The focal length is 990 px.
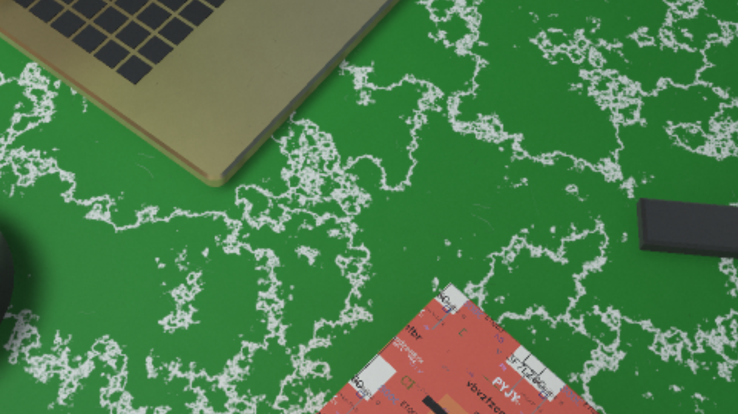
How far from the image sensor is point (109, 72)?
599 mm

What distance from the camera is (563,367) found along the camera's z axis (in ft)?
1.770

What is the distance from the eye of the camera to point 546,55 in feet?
2.089

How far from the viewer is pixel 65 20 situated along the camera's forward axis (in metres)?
0.615

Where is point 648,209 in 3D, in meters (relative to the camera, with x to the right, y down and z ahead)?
(0.160, 0.001, 0.574)

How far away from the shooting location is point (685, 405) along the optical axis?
1.750 feet

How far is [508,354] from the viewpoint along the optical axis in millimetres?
493

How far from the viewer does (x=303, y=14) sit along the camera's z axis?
62.8 centimetres

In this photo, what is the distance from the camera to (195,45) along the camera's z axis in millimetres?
612

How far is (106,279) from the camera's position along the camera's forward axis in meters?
0.549
